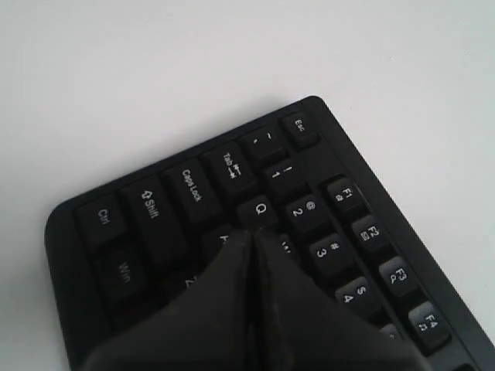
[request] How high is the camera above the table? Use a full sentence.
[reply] The camera is 173mm above the table.
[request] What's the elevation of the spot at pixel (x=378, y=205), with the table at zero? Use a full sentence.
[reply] Relative to the table, the height of the spot at pixel (x=378, y=205) is 20mm.
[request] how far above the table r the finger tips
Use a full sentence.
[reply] The tool tip's height over the table is 51mm.
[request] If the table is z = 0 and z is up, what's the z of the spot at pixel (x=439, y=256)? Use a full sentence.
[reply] Relative to the table, the height of the spot at pixel (x=439, y=256) is 0mm.
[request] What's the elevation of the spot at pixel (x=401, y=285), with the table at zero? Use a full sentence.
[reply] The spot at pixel (x=401, y=285) is 22mm above the table.
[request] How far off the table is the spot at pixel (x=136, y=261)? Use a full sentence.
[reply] Measured up from the table, the spot at pixel (x=136, y=261) is at 18mm.
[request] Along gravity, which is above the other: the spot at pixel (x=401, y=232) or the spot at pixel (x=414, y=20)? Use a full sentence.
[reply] The one that's higher is the spot at pixel (x=401, y=232).
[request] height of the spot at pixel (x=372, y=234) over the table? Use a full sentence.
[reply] Relative to the table, the height of the spot at pixel (x=372, y=234) is 22mm.
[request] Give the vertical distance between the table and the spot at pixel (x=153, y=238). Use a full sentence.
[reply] Relative to the table, the height of the spot at pixel (x=153, y=238) is 19mm.
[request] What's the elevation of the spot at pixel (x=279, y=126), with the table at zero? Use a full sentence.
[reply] Measured up from the table, the spot at pixel (x=279, y=126) is at 19mm.
